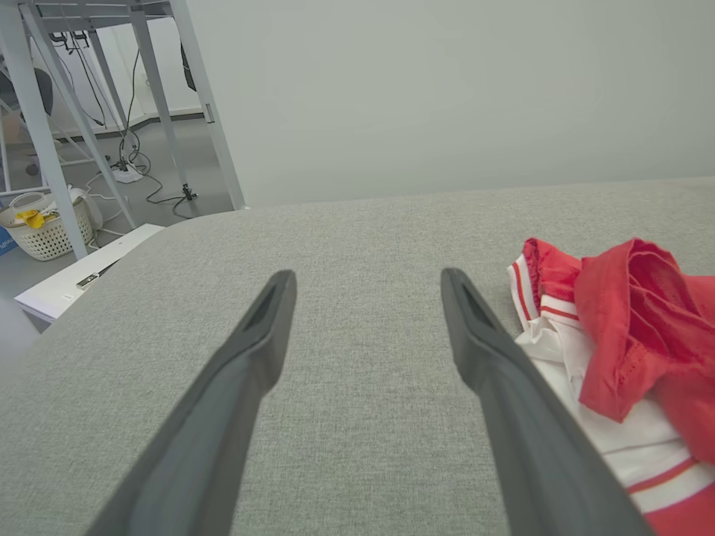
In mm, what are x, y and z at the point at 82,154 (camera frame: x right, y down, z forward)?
(-1637, -677, 2086)

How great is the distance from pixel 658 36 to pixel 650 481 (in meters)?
0.668

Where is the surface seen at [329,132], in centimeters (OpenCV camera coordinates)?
(-4.9, -24.1, 63.8)

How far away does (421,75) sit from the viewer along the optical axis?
0.580m

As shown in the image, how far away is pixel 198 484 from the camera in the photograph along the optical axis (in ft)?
0.190

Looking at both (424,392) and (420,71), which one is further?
(420,71)

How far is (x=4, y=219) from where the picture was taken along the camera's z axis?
3.363ft

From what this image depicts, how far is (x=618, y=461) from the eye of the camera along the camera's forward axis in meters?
0.163

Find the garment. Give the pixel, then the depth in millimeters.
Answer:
[682,372], 158 millimeters

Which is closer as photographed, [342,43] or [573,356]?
[573,356]

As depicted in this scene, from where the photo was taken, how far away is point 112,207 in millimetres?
1302

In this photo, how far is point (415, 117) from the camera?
614 mm

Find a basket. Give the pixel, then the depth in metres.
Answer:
[46,227], 0.995 metres

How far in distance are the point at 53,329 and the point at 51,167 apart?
793 mm

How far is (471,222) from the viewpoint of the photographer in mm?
350

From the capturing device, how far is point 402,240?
1.108 ft

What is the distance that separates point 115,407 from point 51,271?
1.061 m

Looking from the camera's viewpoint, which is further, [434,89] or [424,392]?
[434,89]

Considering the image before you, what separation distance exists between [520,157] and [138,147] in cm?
204.4
